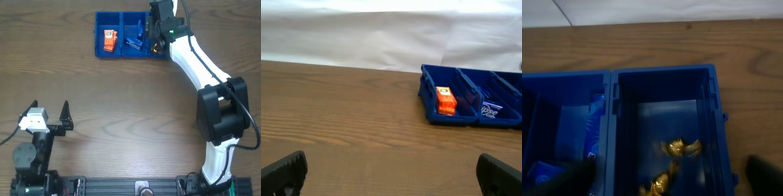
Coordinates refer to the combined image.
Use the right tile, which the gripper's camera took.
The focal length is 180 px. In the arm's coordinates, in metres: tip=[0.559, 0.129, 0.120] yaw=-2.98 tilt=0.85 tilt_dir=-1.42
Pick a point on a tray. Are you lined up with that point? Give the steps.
Tray: pixel (664, 71)
Going straight down, the gripper lands at: (673, 160)
Error right in the image ≈ -0.011 m
Error up in the image ≈ 0.080 m
Image right, in the arm's axes = (cos(yaw), sin(yaw)) = (cos(-2.98), sin(-2.98)) = (-0.987, -0.161)
Image up, in the arm's axes = (-sin(yaw), cos(yaw)) = (0.161, -0.987)
Move = error right × image right + error up × image up = -0.011 × (-0.987, -0.161) + 0.080 × (0.161, -0.987) = (0.024, -0.077) m
New position = tip + move = (0.559, 0.129) + (0.024, -0.077) = (0.583, 0.052) m
Distance to move = √(0.024² + (-0.077)²) = 0.081 m
Lined up (within 0.02 m)? 0.081 ≥ 0.02, so no
